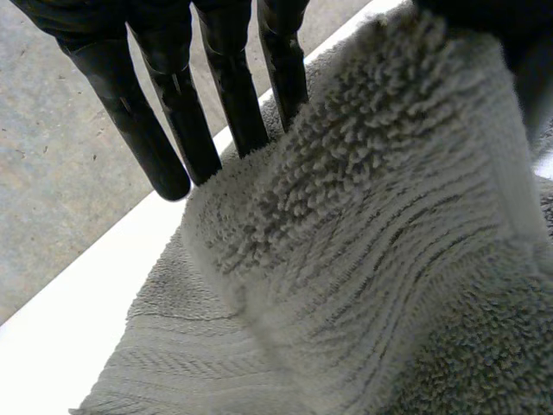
1. From where the camera stands, is the spot at (66, 261) or the spot at (320, 21) closer? Return JSON.
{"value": "spot at (66, 261)"}
2. Which object, the spot at (349, 24) or the spot at (43, 35), has more distance to the camera? Return JSON.
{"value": "spot at (349, 24)"}
3. Checking: how far is the spot at (63, 146) from the spot at (349, 24) (millimetres)? Return JSON.
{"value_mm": 549}
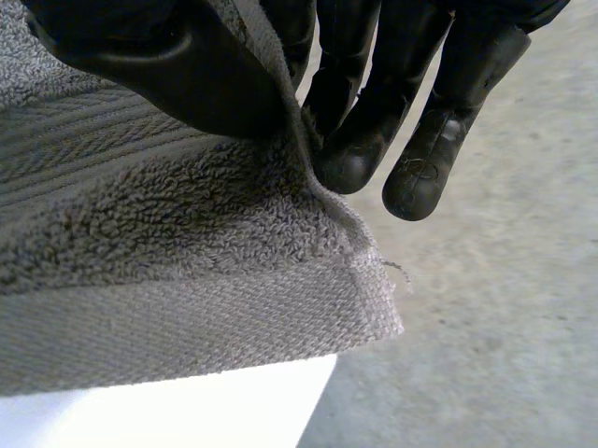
4. From where the camera stands, is the spot at (20, 423) or the spot at (122, 400) closer? Return JSON.
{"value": "spot at (20, 423)"}
5. Checking: how far is the spot at (580, 350) from the spot at (581, 285) (millimetres)? Return JSON.
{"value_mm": 110}
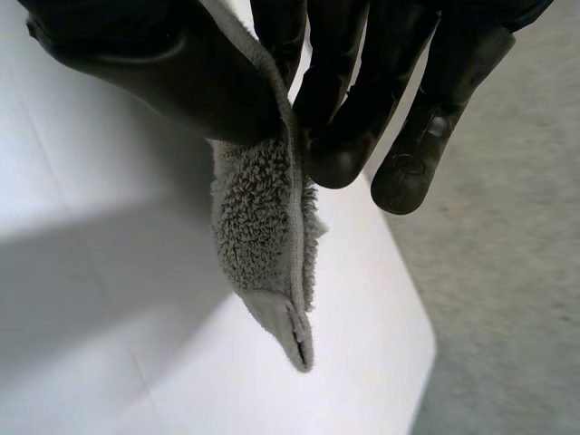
6. From where the camera stands, is the spot at (430, 350) or the spot at (495, 108) closer? Return JSON.
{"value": "spot at (495, 108)"}
7. Checking: how far is the spot at (495, 108) from the spot at (233, 372) (millimetres)? Return JSON.
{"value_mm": 543}
